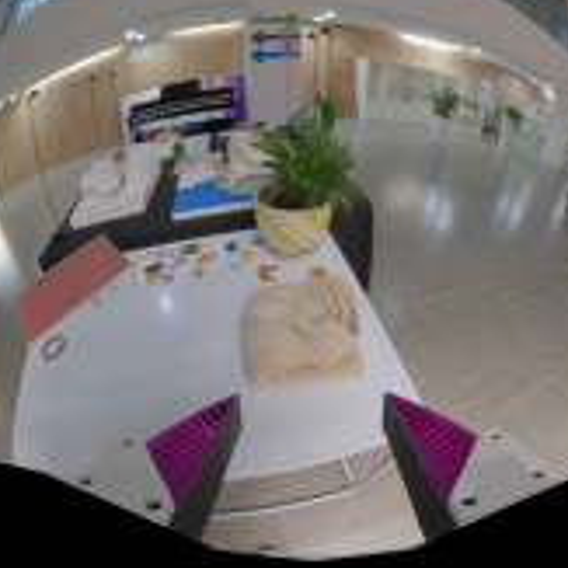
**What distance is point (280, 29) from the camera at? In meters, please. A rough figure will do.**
2.5

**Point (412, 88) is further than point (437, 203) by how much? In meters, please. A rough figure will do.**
2.1

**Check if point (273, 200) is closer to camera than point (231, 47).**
Yes.

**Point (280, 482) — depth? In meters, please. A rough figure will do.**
1.0

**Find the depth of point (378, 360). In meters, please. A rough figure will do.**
0.5

